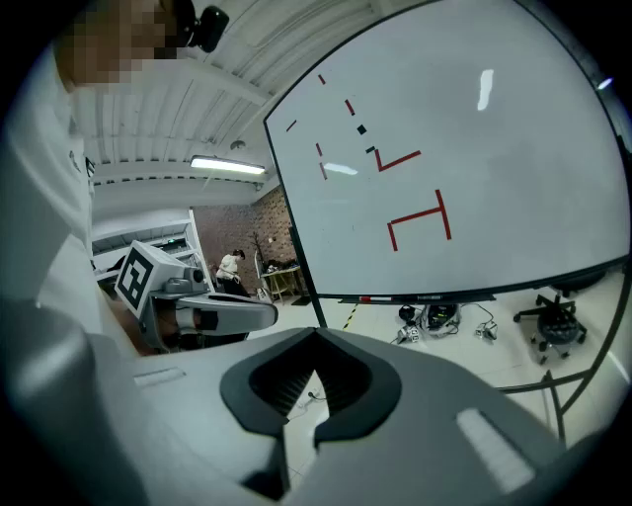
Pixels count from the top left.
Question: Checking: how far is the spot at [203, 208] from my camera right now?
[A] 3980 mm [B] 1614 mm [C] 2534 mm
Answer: [A] 3980 mm

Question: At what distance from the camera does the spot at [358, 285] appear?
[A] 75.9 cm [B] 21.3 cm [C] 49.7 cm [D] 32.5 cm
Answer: [C] 49.7 cm

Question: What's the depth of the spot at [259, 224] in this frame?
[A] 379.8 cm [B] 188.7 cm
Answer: [A] 379.8 cm

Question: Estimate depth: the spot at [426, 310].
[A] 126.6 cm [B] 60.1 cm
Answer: [A] 126.6 cm

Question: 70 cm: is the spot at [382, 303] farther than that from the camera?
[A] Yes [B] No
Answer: [B] No

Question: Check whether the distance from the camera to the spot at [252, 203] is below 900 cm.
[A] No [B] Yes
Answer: [B] Yes

